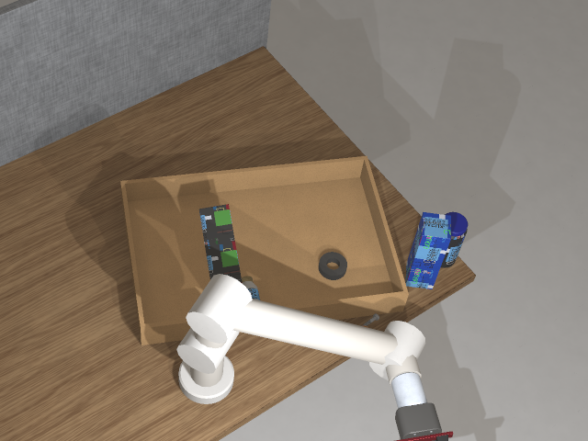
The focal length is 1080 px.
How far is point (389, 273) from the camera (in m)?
2.526
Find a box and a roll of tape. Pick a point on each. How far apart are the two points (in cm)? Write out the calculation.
Box: at (220, 242), depth ≈ 239.4 cm
Roll of tape: at (333, 272), depth ≈ 249.8 cm
Difference in the image plane ≈ 26.5 cm
Depth difference = 249.8 - 239.4 = 10.4 cm
Total distance = √(difference in the image plane² + depth difference²) = √(26.5² + 10.4²) = 28.5 cm
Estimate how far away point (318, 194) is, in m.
2.649
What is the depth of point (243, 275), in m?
2.494
